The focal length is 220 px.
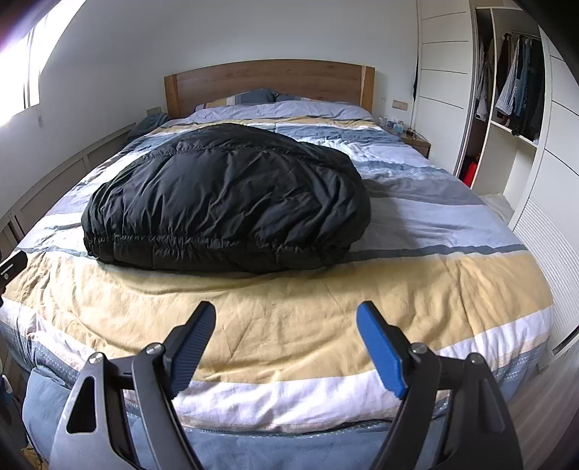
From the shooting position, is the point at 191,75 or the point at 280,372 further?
the point at 191,75

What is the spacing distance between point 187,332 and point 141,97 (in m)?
2.457

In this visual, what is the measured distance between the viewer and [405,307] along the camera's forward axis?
279mm

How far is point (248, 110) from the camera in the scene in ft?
4.657

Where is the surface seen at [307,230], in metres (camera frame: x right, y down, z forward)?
(0.026, -0.017, 0.278)

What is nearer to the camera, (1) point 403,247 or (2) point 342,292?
(2) point 342,292

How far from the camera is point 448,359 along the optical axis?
0.209 feet

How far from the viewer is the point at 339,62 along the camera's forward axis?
55.21 inches

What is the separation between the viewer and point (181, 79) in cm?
142.9

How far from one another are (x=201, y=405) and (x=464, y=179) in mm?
1994

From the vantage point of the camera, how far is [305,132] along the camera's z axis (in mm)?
1030

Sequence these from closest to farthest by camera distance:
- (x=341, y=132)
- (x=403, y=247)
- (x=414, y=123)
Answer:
(x=403, y=247)
(x=341, y=132)
(x=414, y=123)

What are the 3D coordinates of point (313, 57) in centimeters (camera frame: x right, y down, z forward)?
(23.3, -159.3, 140.3)

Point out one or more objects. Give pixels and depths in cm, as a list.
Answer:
- bed [290, 311]: 28.7 cm

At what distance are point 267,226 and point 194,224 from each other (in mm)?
98

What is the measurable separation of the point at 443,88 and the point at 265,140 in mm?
1882

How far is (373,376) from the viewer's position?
204mm

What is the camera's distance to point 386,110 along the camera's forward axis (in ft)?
5.620
